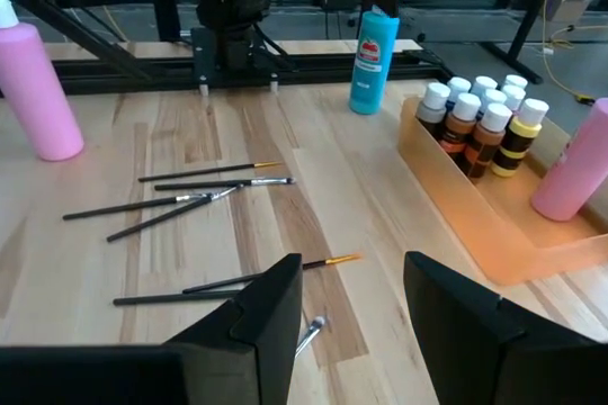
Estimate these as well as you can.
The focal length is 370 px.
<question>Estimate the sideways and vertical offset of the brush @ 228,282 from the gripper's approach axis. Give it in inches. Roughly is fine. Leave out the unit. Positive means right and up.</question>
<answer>[-4, -5]</answer>
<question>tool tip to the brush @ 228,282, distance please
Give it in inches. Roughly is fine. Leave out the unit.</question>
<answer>9</answer>
